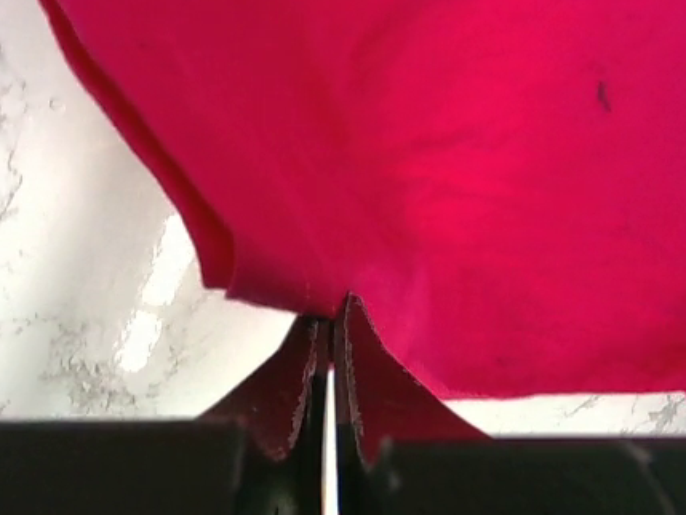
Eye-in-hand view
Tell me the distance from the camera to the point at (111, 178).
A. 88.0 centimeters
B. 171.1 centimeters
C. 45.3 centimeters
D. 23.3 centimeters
D. 23.3 centimeters
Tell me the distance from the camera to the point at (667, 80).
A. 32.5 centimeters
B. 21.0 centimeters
A. 32.5 centimeters
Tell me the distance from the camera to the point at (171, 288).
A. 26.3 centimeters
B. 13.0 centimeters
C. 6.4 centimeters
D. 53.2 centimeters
A. 26.3 centimeters
